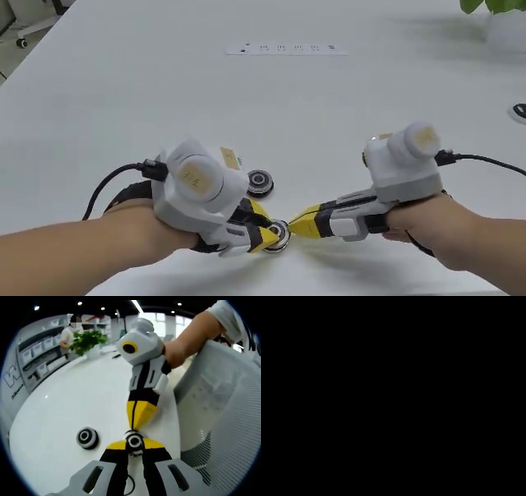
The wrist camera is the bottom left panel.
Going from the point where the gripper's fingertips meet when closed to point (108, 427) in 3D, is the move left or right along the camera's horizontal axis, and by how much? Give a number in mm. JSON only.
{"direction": "left", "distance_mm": 53}

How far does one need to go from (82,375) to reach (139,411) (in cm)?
40.7

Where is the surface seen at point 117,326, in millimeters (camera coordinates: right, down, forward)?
(-787, -3700, 3121)

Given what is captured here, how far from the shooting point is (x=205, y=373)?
156mm

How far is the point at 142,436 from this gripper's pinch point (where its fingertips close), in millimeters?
17

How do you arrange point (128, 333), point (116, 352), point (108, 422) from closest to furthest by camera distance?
1. point (128, 333)
2. point (108, 422)
3. point (116, 352)

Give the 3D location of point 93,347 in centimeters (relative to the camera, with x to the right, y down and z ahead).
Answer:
(-34.3, -45.5, 59.1)

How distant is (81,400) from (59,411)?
0.302 ft

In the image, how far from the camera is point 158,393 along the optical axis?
12.9 cm

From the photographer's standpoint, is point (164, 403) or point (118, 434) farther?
point (164, 403)

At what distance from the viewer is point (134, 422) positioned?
0.429 ft

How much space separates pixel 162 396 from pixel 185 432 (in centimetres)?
11.2

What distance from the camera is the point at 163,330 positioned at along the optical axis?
121.61 inches

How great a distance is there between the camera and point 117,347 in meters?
0.14

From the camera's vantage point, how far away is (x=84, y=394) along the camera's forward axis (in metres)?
0.25

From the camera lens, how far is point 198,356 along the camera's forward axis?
0.16 meters

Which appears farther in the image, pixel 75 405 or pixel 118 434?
pixel 75 405

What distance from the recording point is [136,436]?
0.13 meters

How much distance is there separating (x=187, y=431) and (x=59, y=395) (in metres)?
0.46

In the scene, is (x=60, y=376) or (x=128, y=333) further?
(x=60, y=376)

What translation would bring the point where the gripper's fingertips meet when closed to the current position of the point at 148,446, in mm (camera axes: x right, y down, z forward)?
(13, -8, -30)

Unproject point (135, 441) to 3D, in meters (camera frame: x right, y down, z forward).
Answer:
(0.004, 0.063, 0.125)

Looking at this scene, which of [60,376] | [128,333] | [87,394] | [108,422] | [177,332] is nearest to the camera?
[128,333]

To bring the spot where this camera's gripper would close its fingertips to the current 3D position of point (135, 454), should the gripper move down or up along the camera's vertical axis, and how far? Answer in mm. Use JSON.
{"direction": "down", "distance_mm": 21}

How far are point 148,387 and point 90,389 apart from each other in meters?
0.22

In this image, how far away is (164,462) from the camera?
0.174 ft

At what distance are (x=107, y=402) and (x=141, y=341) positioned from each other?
0.16 meters
